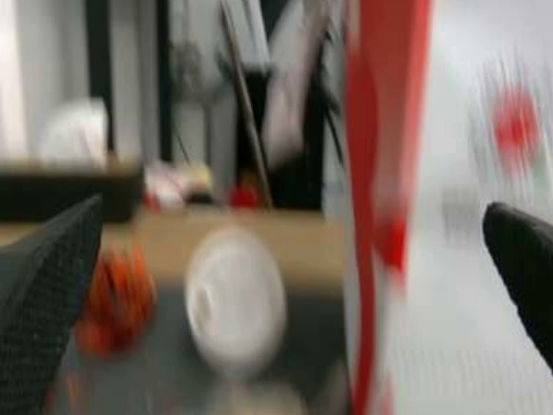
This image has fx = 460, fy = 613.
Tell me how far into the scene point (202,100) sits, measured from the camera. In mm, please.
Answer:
1852
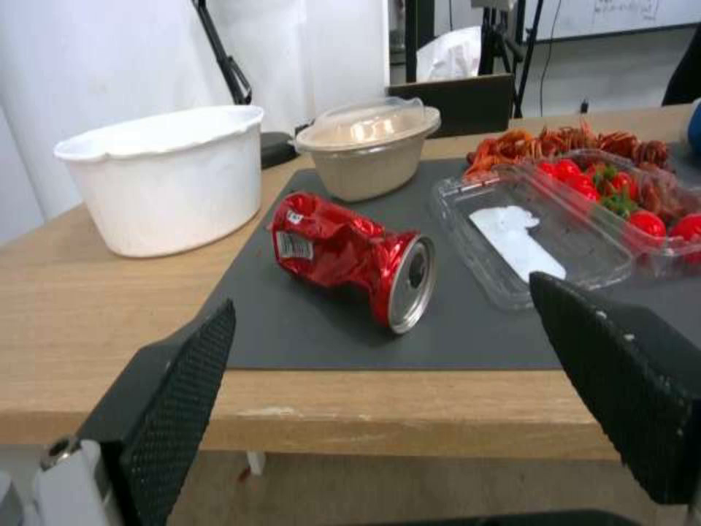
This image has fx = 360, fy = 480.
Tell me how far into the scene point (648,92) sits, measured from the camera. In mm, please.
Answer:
2508
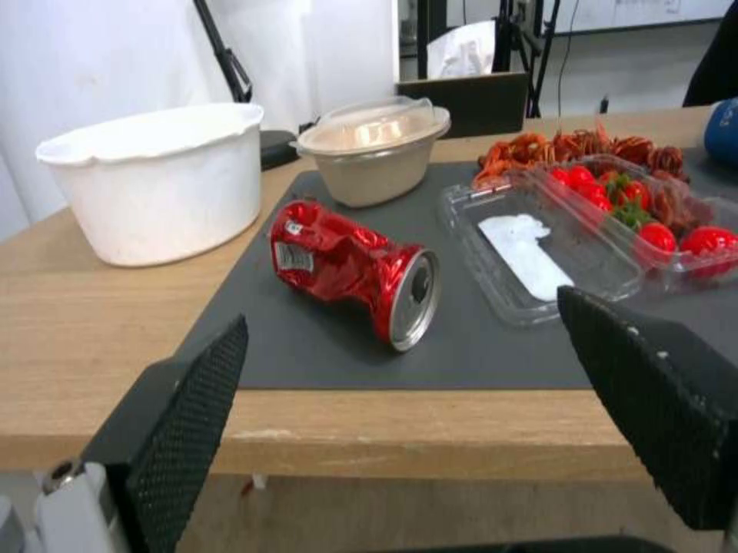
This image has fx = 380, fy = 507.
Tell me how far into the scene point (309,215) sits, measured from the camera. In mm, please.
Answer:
299
